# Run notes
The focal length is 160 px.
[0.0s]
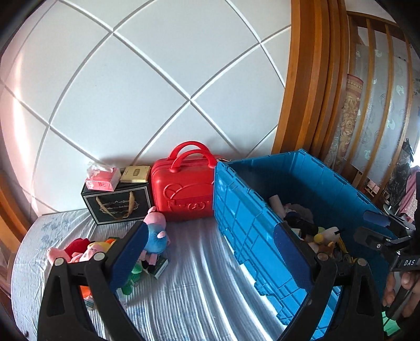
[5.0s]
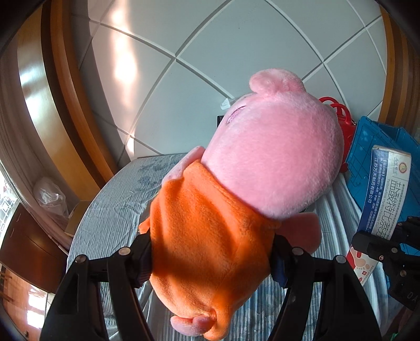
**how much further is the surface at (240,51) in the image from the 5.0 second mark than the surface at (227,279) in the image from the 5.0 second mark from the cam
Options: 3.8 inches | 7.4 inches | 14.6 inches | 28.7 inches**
14.6 inches

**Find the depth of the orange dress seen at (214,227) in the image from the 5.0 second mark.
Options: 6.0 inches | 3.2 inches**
3.2 inches

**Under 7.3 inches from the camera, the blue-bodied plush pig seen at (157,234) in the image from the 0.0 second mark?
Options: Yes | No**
No

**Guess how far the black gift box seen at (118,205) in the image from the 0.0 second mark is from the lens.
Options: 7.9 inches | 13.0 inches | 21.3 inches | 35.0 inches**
21.3 inches

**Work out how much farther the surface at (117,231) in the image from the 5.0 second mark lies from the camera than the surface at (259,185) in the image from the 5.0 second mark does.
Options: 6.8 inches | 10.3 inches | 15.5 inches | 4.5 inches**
15.5 inches

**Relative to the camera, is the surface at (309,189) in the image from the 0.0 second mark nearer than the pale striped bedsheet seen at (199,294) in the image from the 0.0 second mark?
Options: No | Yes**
No

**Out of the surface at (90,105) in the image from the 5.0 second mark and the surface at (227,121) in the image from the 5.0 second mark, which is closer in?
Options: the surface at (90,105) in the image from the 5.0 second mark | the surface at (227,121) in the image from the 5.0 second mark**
the surface at (227,121) in the image from the 5.0 second mark

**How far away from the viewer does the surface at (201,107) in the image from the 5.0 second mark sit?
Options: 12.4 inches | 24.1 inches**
24.1 inches

